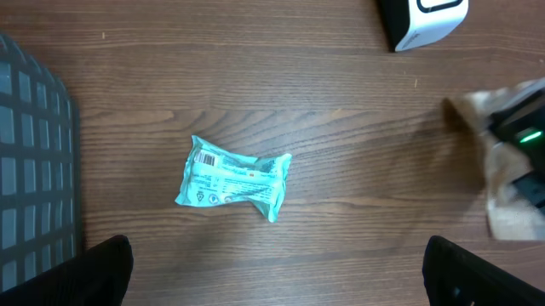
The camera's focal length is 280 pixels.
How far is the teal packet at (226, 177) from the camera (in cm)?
33.8
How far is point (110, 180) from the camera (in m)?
0.333
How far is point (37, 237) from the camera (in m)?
0.234
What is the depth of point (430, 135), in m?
0.406
